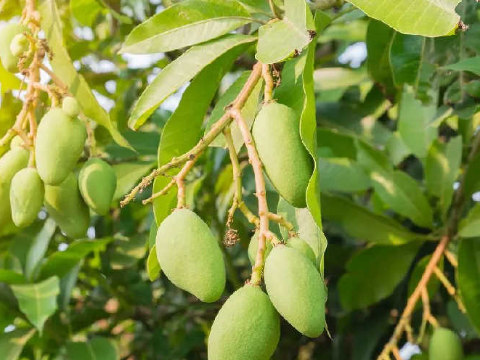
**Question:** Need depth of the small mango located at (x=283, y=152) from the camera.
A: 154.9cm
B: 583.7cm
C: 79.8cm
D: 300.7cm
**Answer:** C

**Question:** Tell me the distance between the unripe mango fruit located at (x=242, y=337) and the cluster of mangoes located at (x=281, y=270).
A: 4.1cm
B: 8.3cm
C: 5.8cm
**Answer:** C

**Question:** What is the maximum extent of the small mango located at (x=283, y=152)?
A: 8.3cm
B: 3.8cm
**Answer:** A

